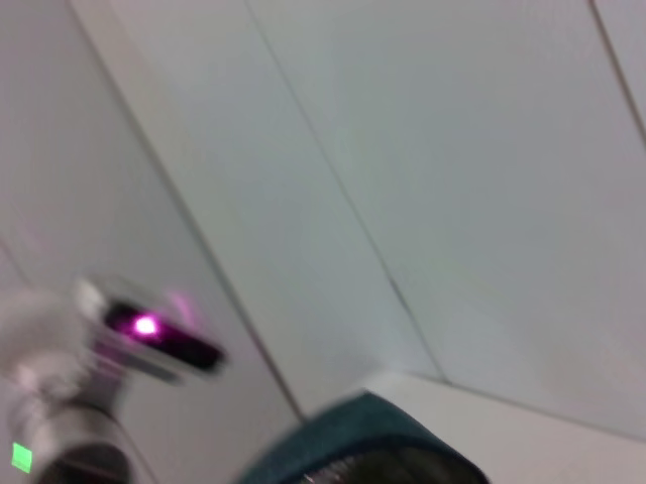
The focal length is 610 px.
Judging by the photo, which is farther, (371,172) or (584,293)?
(371,172)

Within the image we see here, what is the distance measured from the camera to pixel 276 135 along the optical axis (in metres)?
0.78

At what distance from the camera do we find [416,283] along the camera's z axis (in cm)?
70.5

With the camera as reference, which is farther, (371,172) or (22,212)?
(22,212)

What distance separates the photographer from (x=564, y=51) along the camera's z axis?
402 millimetres

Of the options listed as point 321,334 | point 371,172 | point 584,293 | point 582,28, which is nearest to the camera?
point 582,28

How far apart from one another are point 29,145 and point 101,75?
0.661ft

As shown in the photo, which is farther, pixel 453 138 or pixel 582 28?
pixel 453 138

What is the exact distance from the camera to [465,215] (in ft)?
1.87

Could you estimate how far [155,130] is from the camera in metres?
1.15

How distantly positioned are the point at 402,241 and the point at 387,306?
0.455ft

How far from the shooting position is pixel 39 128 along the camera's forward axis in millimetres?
1239

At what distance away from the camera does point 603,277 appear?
477mm

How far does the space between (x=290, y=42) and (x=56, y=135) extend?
2.606 feet

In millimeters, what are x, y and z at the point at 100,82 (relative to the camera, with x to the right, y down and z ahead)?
(-471, -335, 1266)

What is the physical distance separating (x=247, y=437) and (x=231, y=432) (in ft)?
0.14

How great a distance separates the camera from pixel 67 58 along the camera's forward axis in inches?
48.99

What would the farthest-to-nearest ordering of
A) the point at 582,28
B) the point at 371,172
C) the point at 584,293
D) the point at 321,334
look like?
the point at 321,334
the point at 371,172
the point at 584,293
the point at 582,28

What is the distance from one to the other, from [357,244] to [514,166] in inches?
11.97

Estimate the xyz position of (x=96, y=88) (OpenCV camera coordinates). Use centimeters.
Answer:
(-48.0, -32.3, 126.8)

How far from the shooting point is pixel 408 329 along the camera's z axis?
0.78m

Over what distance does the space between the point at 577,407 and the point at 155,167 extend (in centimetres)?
99.5

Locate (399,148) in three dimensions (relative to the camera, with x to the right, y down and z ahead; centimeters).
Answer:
(6.8, -9.4, 59.5)
